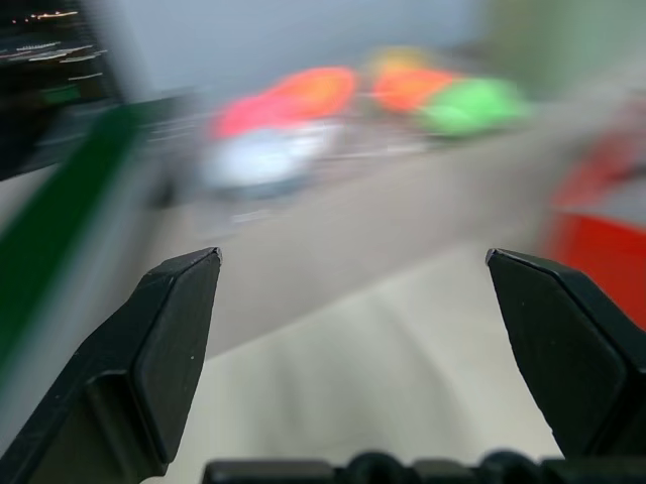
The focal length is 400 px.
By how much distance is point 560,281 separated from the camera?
7.6 cm

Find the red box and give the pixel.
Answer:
(607, 231)

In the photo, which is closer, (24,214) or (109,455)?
(109,455)

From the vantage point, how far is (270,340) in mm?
246

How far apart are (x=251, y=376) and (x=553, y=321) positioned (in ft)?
0.600

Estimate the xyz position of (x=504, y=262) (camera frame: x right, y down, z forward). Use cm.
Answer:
(4.5, 0.5, 9.7)

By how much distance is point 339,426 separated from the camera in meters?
0.197

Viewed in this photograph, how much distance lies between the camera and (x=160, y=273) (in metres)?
0.078

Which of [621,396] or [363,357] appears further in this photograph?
[363,357]

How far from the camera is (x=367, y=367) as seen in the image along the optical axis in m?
0.223

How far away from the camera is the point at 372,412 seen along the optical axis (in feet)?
0.659

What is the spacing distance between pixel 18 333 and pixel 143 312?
0.529 ft

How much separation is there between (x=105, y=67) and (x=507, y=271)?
74.7cm

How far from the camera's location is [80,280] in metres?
0.206

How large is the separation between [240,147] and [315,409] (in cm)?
24.2

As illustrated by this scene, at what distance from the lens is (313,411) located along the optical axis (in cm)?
20.5

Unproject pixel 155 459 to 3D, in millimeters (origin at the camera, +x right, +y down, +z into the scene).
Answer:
(-28, 37, 67)

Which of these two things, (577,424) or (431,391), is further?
(431,391)
